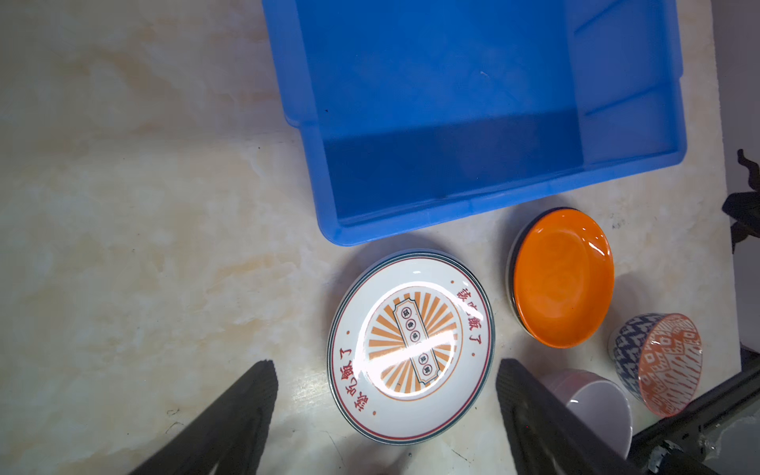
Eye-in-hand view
axial distance tip to the orange-sunburst white plate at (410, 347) (inches): 5.6
lateral correction for the orange-sunburst white plate (inches): 1.3 to the right
